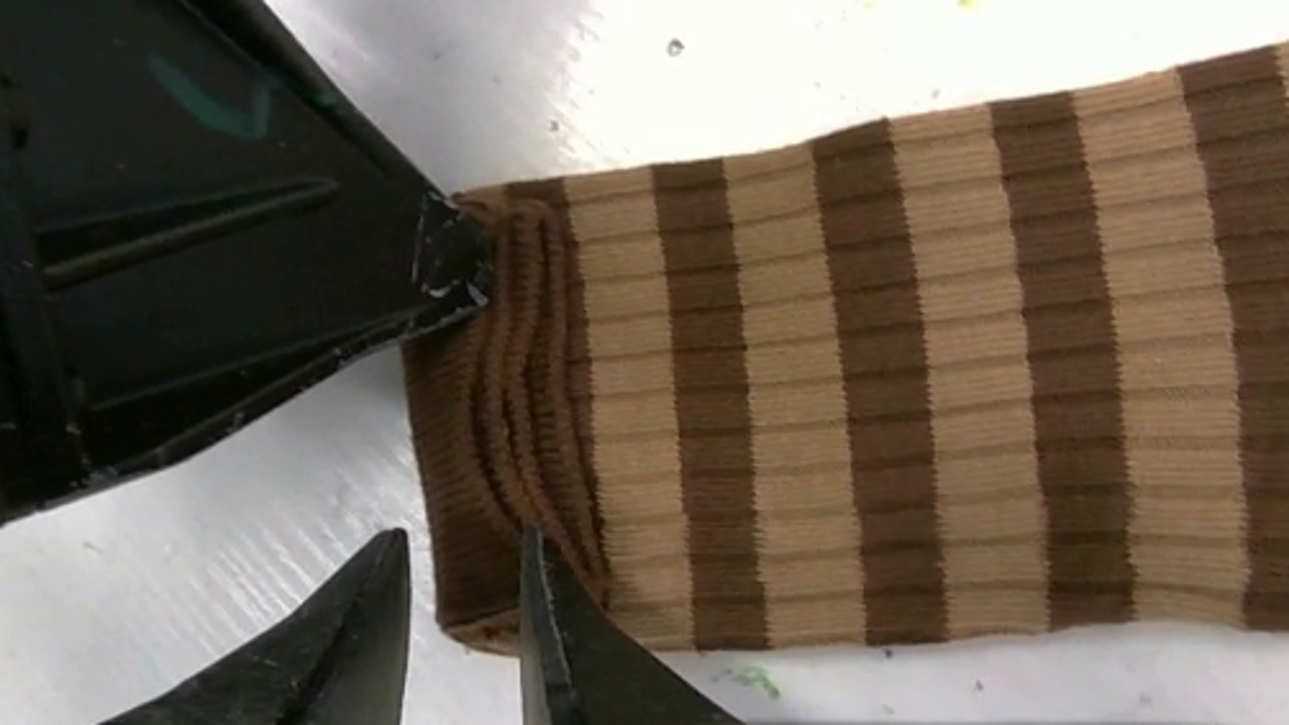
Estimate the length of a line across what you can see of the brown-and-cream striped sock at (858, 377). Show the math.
True span ≈ 7.8 cm
Edge pixels: (849, 130), (868, 642)
Apparent span = √((868 − 849)² + (642 − 130)²) = 512 px
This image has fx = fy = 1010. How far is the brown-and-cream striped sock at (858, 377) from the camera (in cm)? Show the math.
Depth = focal length × true span ÷ apparent span = 1010 × 7.8 ÷ 512 = 15.4 cm
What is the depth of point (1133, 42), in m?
0.142
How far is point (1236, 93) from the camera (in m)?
0.136
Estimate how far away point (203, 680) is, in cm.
9.2
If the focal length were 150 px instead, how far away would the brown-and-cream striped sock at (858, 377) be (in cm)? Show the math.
Depth = focal length × true span ÷ apparent span = 150 × 7.8 ÷ 512 = 2.3 cm
